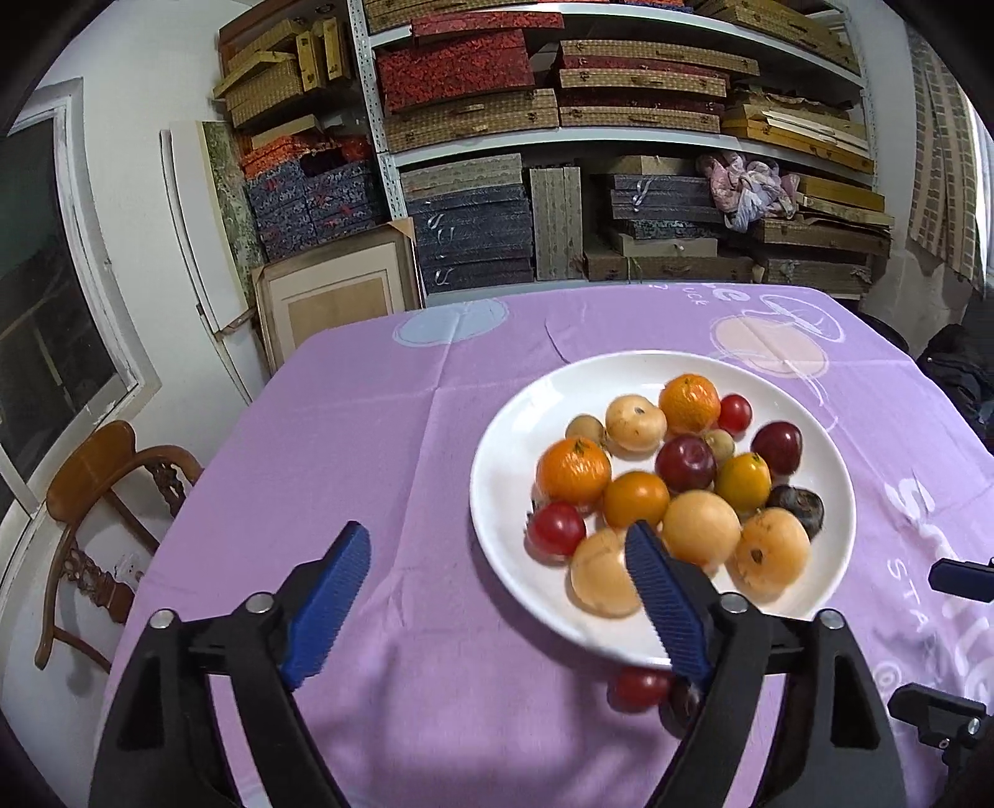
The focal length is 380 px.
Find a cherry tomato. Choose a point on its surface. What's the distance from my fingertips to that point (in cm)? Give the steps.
Where the fingertips would meet: at (498, 522), depth: about 13.1 cm
Cherry tomato: at (557, 528), depth: about 19.7 cm
Forward = object depth - fingertip depth = 19.7 - 13.1 = 6.6 cm
Right of the fingertips: about 3.1 cm
Down from the fingertips: about 2.2 cm
Total distance = sqrt(forward^2 + right^2 + down^2) = sqrt(6.6^2 + 3.1^2 + 2.2^2) = 7.6 cm
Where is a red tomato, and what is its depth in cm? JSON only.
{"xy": [640, 688], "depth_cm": 13.3}
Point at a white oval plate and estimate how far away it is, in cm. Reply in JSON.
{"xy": [536, 416], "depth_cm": 28.9}
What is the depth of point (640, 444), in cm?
24.9
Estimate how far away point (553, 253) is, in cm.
119.4
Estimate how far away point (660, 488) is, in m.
0.20
